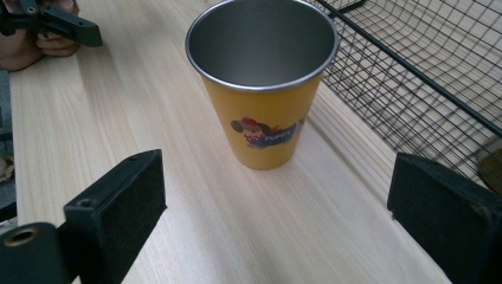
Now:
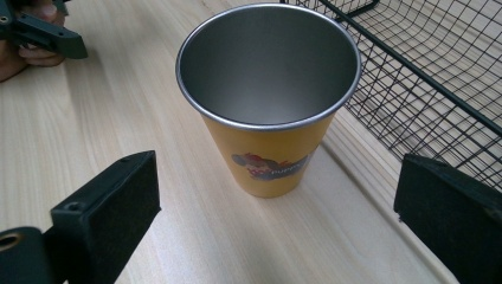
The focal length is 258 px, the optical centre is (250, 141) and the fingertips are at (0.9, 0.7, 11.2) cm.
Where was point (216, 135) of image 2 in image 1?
[217, 102]
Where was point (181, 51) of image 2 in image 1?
[190, 30]
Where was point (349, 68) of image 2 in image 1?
[328, 44]
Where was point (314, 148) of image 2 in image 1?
[302, 116]
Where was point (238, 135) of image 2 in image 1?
[236, 98]
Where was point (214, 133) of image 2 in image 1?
[216, 99]
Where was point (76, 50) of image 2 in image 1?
[93, 38]
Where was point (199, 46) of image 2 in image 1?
[205, 26]
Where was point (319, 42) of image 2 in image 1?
[305, 25]
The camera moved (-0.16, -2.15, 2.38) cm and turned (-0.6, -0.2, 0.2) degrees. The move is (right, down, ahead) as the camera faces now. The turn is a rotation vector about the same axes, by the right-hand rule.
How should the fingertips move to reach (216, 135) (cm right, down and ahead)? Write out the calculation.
Same point in image 1: (217, 102)
Lens distortion: small
With the camera's turn undone = (217, 102) rotated by (0.6, 0.2, -0.2) degrees = (218, 99)
Shift in y = 99 − 135 = -36 px
Pixels from centre = 99 − 141 = -42 px
Depth = (focal length × move down − pixels from centre × move ahead) ÷ shift = (258 × (-2.15) − (-42) × 2.38) ÷ (-36) = (-554.7 − (-99.96)) ÷ (-36) = -454.74 ÷ (-36) = 12.6 cm
Right of the camera = (x − centre x) × depth ÷ focal length = (216 − 250) × 12.6 ÷ 258 = -1.7 cm
Down from the camera = (y − centre y) × depth ÷ focal length = (135 − 141) × 12.6 ÷ 258 = -0.3 cm
Offset = (right, down, depth) − fingertips = (-1.7, -0.3, 12.6) − (0.9, 0.7, 11.2) = (-2.6, -1.0, 1.4) cm
Between the fingers? no
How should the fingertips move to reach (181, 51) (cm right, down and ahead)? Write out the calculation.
Same point in image 1: (190, 30)
Lens distortion: small
With the camera's turn undone = (190, 30) rotated by (0.6, 0.2, -0.2) degrees = (190, 27)
Shift in y = 27 − 51 = -24 px
Pixels from centre = 27 − 141 = -114 px
Depth = (focal length × move down − pixels from centre × move ahead) ÷ shift = (258 × (-2.15) − (-114) × 2.38) ÷ (-24) = (-554.7 − (-271.32)) ÷ (-24) = -283.38 ÷ (-24) = 11.8 cm
Right of the camera = (x − centre x) × depth ÷ focal length = (181 − 250) × 11.8 ÷ 258 = -3.2 cm
Down from the camera = (y − centre y) × depth ÷ focal length = (51 − 141) × 11.8 ÷ 258 = -4.1 cm
Offset = (right, down, depth) − fingertips = (-3.2, -4.1, 11.8) − (0.9, 0.7, 11.2) = (-4.1, -4.8, 0.6) cm
Between the fingers? no
